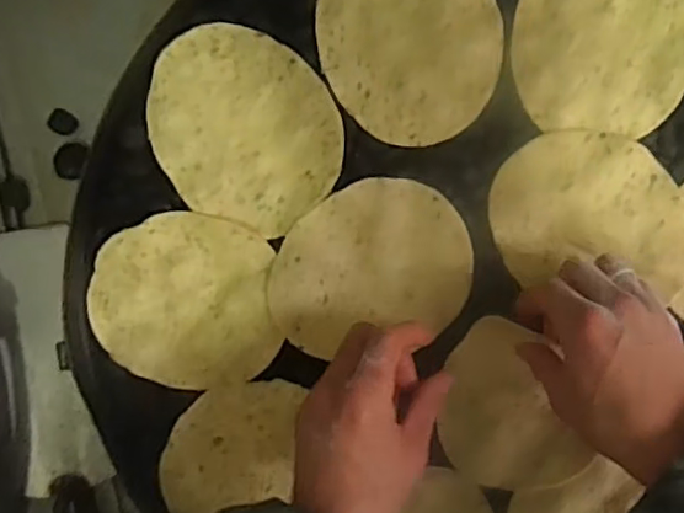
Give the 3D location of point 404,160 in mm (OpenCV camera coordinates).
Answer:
(43, -65, 487)

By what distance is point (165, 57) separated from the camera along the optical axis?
492mm

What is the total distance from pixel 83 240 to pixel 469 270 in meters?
0.255

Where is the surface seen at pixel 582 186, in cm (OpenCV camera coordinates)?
(15.9, -4.6, 45.9)

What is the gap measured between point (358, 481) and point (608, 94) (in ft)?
0.947

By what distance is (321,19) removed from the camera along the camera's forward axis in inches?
19.08

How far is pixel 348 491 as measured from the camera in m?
0.385

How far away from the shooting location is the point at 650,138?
1.510 feet

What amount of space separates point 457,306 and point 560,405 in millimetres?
107

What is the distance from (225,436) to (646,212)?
329 mm

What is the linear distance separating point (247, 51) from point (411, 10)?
11.1 cm

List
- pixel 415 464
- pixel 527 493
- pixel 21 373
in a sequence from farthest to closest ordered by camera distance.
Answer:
pixel 21 373 → pixel 527 493 → pixel 415 464

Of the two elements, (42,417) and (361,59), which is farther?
(42,417)

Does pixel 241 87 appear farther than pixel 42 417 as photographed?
No

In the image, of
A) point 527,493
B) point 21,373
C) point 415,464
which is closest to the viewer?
point 415,464

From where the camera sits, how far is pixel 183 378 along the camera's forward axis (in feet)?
1.688

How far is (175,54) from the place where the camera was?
1.613 ft

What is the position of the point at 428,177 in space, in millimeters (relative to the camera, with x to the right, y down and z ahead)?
(60, -53, 486)

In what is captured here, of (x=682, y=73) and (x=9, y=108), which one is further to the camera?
(x=9, y=108)

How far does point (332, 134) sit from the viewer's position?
482 millimetres

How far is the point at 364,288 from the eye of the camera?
1.613ft

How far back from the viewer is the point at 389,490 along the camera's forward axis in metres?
0.396

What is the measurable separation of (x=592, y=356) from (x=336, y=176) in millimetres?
203
